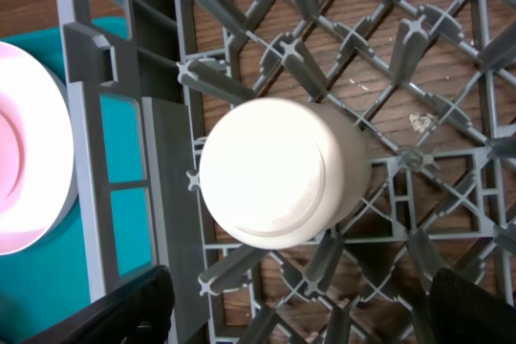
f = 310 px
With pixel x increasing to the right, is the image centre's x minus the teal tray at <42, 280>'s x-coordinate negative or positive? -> positive
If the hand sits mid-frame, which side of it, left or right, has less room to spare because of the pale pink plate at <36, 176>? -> left
